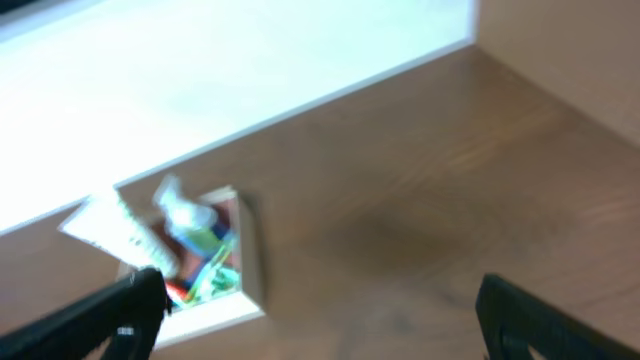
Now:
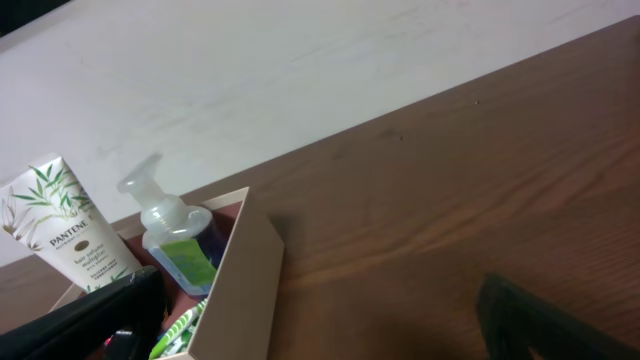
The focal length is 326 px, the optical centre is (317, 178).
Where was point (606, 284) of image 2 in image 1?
[418, 233]
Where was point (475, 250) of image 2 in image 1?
[368, 219]
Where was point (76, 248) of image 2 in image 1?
[136, 244]
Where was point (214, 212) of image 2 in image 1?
[214, 207]
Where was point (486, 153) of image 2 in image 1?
[377, 153]
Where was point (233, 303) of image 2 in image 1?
[249, 263]
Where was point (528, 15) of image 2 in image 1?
[408, 41]
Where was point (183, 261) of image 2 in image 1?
[204, 241]
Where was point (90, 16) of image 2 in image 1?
[58, 39]
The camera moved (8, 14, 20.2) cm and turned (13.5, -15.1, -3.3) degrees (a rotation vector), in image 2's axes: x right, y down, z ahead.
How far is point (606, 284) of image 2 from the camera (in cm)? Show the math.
In image 1: (418, 233)
Lens distortion: small
Corrected for the turn = (418, 233) rotated by (-13.5, 15.1, 3.3) degrees = (530, 341)
Disparity in x = 530 - 606 = -76 px
Pixels from centre = 530 - 317 = 213 px
Depth = (focal length * move right - pixels from centre * move ahead) / disparity = (326 * 8 - 213 * 20.2) / (-76) = (2608 - 4302.6) / (-76) = -1694.6 / (-76) = 22.3 cm
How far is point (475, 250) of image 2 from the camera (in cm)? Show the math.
In image 1: (368, 219)
Lens distortion: small
Corrected for the turn = (368, 219) rotated by (-13.5, 15.1, 3.3) degrees = (464, 315)
Disparity in y = 315 - 250 = 65 px
Pixels from centre = 315 - 178 = 137 px
Depth = (focal length * move down - pixels from centre * move ahead) / disparity = (326 * 14 - 137 * 20.2) / 65 = (4564 - 2767.4) / 65 = 1796.6 / 65 = 27.6 cm
